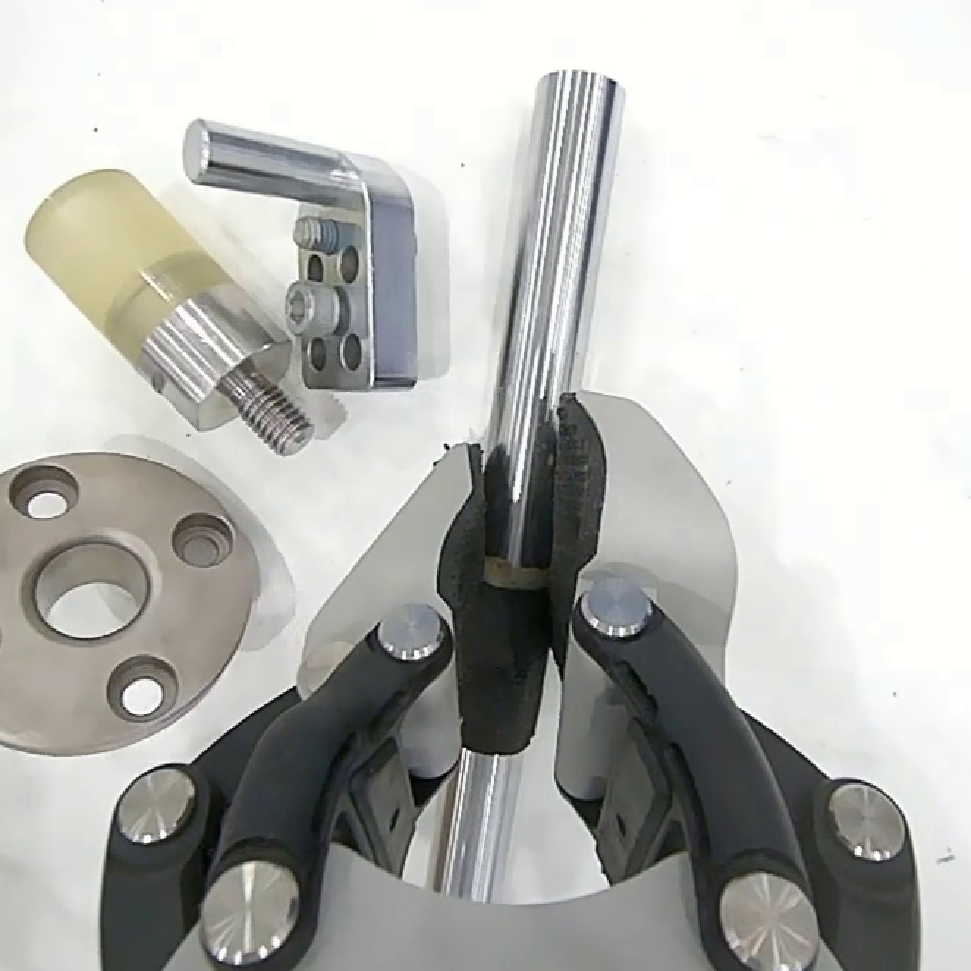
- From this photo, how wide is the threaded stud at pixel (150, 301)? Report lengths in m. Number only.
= 0.024
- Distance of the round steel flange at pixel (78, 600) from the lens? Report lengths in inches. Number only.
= 6.1
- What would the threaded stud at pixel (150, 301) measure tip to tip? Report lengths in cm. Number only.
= 6.2
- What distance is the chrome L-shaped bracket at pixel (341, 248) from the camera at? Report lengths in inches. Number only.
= 4.9
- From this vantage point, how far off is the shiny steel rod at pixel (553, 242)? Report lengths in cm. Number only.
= 11.1
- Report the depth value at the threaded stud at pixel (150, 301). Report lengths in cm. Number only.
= 12.7
